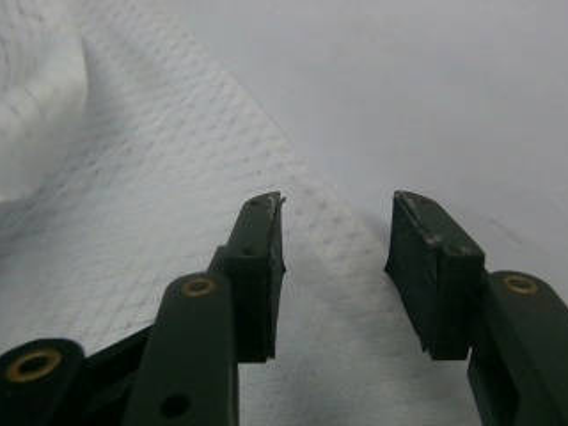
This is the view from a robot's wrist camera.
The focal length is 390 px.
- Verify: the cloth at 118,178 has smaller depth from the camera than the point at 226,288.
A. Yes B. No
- B
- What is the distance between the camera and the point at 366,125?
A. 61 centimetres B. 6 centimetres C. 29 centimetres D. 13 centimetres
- D
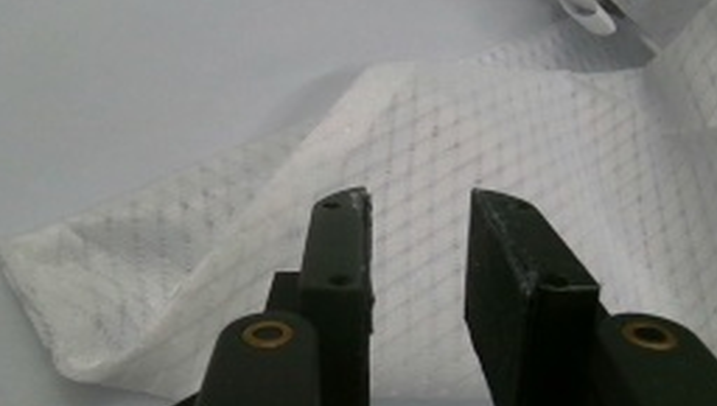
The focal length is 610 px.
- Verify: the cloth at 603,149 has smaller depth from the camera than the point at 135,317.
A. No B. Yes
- A
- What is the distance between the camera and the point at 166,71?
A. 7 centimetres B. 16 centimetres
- B
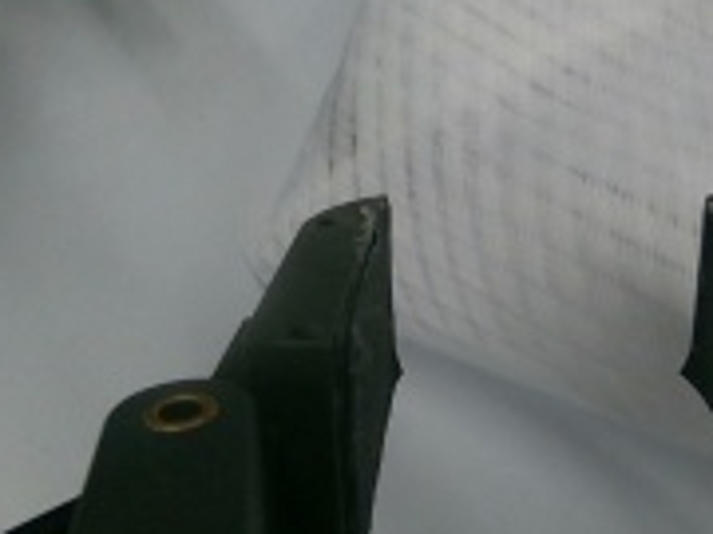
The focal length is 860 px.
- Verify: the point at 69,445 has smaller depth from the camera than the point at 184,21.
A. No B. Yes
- B
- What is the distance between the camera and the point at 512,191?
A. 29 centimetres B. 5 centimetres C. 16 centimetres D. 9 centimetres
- C
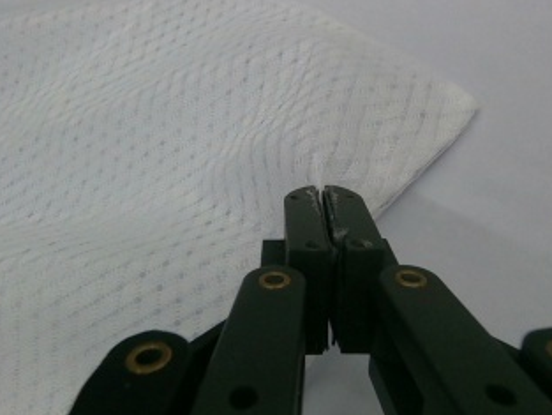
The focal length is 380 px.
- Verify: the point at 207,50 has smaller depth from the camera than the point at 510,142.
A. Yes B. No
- B
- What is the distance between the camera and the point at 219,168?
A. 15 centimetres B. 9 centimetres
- A
